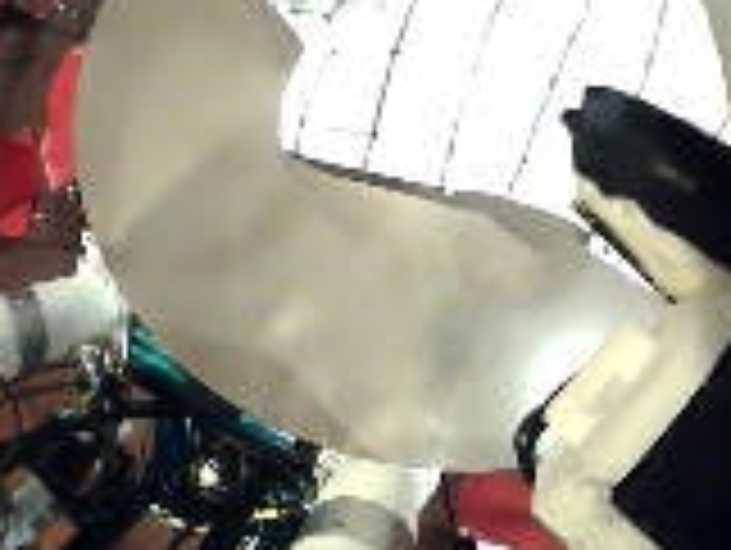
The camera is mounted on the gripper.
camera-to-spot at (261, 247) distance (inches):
12
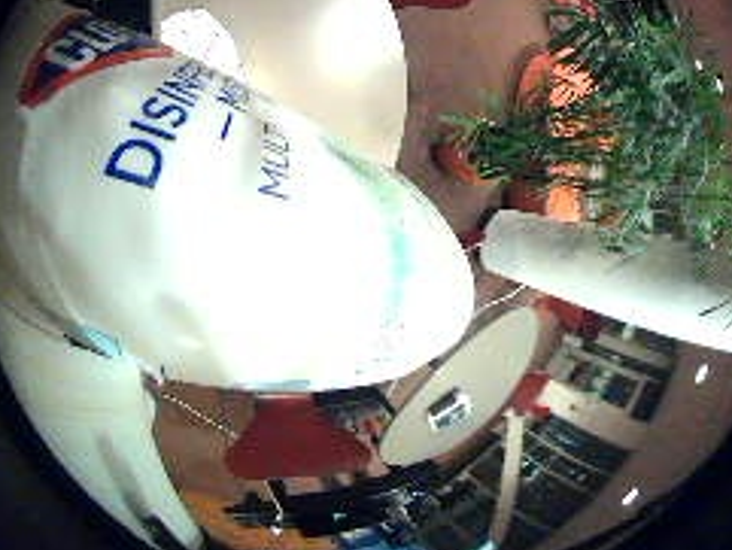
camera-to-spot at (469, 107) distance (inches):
51
